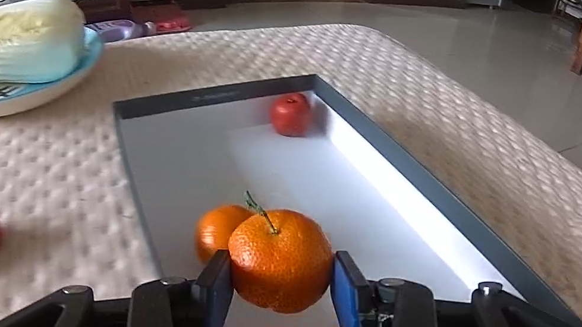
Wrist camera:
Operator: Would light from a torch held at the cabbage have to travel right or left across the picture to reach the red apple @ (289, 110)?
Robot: right
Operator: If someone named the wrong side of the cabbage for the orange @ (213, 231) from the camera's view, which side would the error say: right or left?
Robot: left
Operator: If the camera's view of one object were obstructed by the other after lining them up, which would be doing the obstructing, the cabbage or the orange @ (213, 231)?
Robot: the orange
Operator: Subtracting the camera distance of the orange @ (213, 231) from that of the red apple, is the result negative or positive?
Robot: positive
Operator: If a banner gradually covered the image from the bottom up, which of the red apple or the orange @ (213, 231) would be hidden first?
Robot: the orange
